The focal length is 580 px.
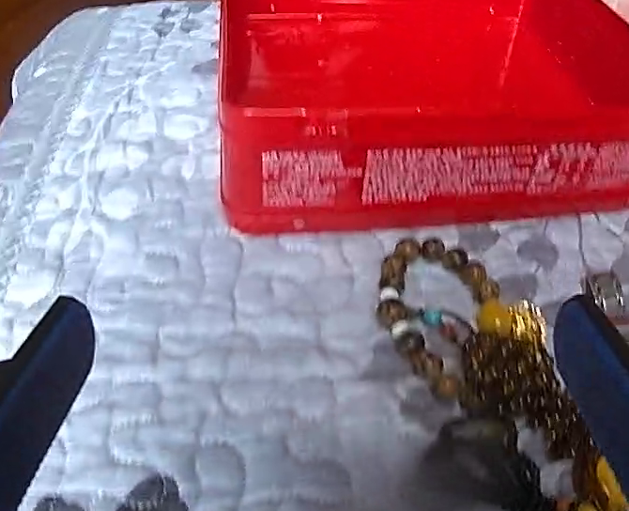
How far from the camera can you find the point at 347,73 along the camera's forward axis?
0.358 meters

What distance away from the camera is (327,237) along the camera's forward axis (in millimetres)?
266

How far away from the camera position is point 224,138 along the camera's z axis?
22.8cm

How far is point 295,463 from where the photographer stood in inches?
7.63

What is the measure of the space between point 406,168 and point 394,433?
0.358 feet

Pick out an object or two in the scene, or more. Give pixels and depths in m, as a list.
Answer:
- quilted grey cover [170, 263]: 0.249 m

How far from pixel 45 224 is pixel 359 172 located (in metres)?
0.150

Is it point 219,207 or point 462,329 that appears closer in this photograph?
point 462,329

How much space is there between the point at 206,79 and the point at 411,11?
0.580 ft

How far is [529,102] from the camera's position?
0.349 metres

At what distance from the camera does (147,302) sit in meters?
0.234

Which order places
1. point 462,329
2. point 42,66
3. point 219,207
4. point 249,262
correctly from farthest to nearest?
point 42,66, point 219,207, point 249,262, point 462,329

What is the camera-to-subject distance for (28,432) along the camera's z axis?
0.083 m

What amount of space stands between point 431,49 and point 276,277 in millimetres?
230

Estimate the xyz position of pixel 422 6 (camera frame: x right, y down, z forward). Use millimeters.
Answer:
(85, -190, 411)

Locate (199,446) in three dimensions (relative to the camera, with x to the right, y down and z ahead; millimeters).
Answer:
(-40, 69, 195)

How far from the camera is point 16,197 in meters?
0.267

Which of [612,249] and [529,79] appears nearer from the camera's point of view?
[612,249]
